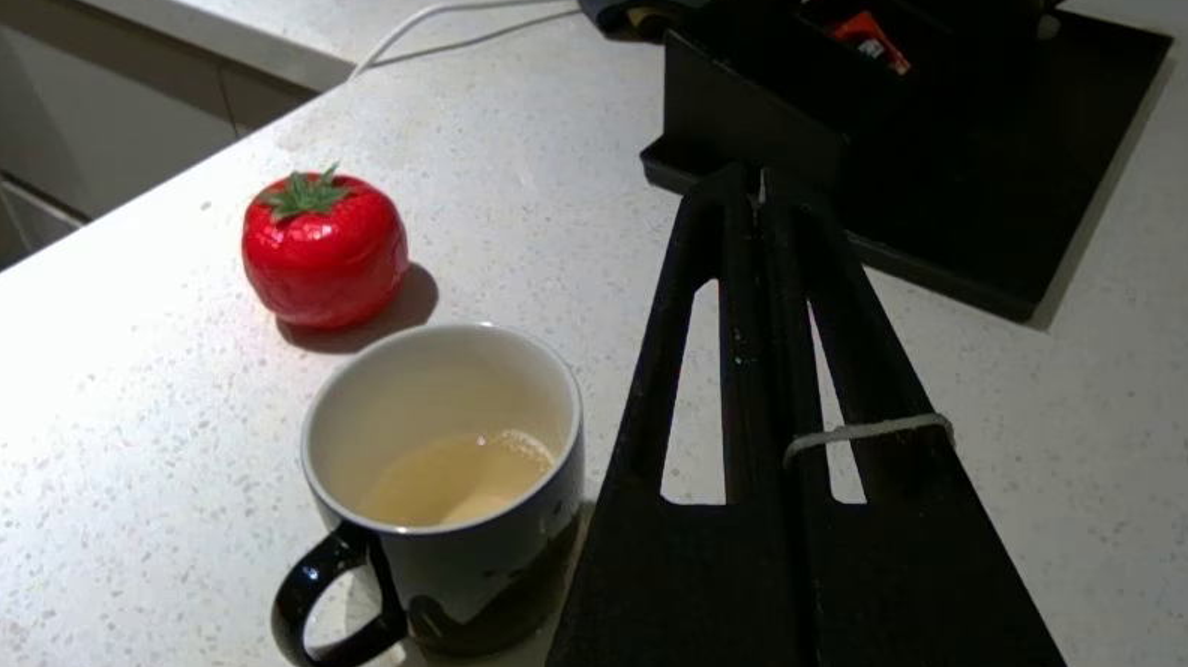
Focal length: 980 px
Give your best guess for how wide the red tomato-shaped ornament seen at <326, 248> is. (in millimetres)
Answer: 74 mm
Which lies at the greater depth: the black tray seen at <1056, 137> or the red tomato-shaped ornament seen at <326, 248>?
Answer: the black tray
